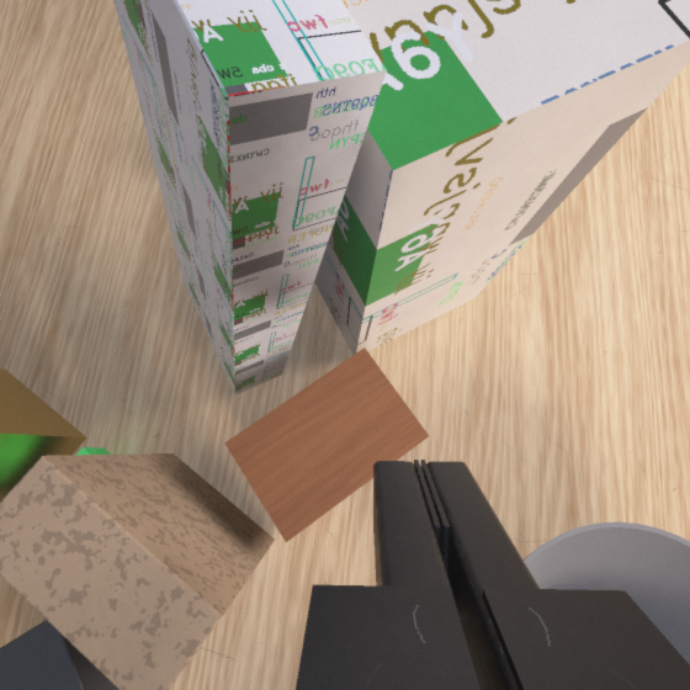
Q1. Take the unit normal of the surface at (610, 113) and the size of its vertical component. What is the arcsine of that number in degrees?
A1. Roughly 0°

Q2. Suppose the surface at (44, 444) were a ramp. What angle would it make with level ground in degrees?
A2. Roughly 90°

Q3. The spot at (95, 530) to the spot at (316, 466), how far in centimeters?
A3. Roughly 9.8 cm

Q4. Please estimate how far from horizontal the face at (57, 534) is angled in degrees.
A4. Roughly 0°

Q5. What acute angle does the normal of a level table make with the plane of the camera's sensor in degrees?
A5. Roughly 76°

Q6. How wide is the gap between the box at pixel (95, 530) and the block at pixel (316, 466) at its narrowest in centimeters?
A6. Roughly 1.8 cm

